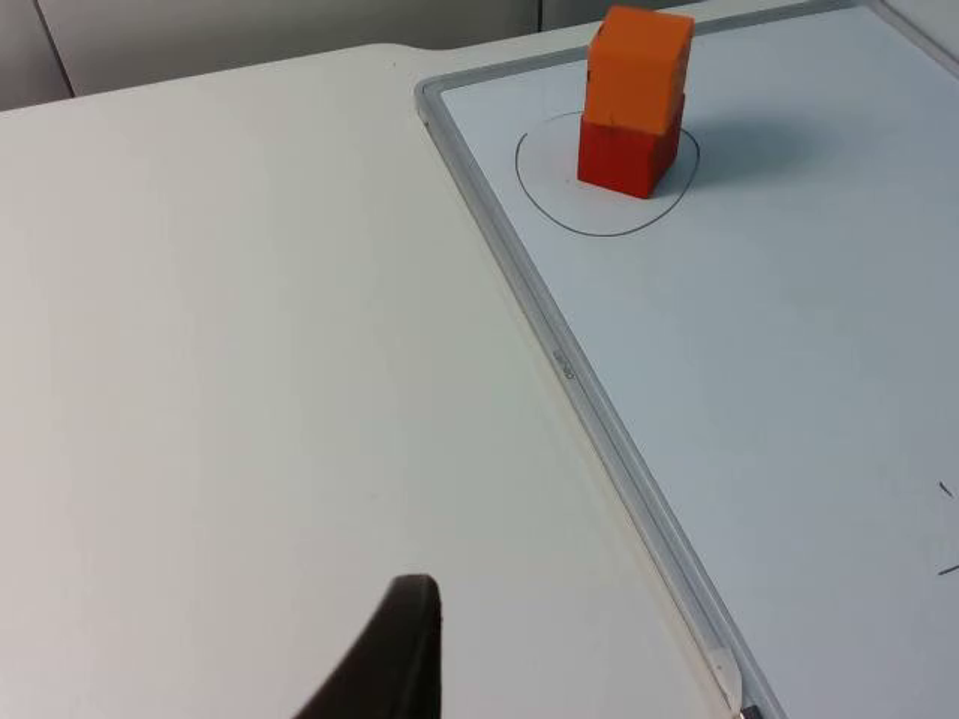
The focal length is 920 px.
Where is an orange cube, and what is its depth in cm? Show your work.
Location: (637, 59)
Edge pixels: (588, 61), (684, 77)
Size in pixels = sqrt((684 - 588)^2 + (77 - 61)^2) = 97 px
True size ≈ 5.6 cm
Distance from the camera = focal length * true size / size in pixels = 920 * 5.6 / 97 = 53.1 cm
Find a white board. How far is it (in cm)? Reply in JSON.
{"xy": [767, 336], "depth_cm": 51.6}
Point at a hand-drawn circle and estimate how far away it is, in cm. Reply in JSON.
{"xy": [591, 210], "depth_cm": 59.0}
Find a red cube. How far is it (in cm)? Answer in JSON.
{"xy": [621, 158], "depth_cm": 57.7}
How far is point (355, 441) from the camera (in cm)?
48.1
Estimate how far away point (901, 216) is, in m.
0.580
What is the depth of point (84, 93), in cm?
75.9
